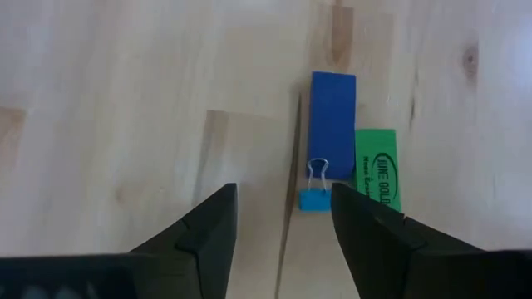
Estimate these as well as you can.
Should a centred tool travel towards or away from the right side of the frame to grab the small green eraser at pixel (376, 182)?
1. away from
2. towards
2
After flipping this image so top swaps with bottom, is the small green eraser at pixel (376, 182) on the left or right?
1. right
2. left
1
